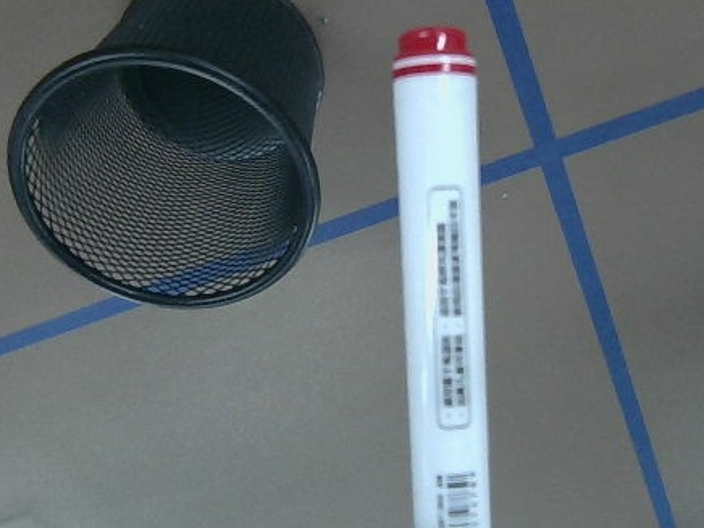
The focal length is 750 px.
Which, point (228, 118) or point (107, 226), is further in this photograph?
point (228, 118)

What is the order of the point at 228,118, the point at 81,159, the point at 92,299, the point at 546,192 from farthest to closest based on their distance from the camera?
the point at 92,299 > the point at 546,192 > the point at 228,118 > the point at 81,159

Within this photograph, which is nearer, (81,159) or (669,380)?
(81,159)

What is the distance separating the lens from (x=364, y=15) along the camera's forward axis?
0.979ft

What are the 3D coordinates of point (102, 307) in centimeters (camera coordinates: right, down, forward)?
(-12.8, 2.2, 39.6)

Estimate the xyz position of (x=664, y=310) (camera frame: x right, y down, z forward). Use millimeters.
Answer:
(163, 25, 382)

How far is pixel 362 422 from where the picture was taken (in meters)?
0.440

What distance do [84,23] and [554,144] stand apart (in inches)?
8.01

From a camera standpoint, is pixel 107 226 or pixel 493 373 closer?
pixel 107 226

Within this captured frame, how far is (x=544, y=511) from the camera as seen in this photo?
0.484 m

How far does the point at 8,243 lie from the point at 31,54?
0.334 feet

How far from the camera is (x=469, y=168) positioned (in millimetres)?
125

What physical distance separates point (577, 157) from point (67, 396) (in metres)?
0.307

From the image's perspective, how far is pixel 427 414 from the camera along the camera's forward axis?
5.16 inches

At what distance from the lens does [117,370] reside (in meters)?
0.422

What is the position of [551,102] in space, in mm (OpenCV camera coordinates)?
(86, -70, 317)

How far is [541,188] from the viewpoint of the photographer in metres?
0.342

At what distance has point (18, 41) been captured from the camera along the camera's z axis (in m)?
0.312

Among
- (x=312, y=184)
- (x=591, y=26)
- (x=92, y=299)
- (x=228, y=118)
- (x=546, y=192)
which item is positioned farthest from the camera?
(x=92, y=299)

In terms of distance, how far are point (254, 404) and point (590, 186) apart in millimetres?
222

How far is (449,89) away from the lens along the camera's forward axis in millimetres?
122

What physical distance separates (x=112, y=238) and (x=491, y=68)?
16.5 cm

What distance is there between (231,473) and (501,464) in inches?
6.53
